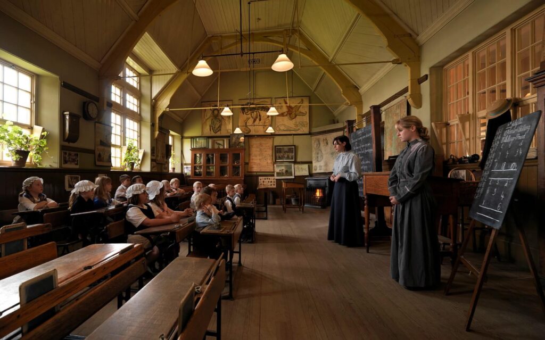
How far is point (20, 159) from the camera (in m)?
3.812
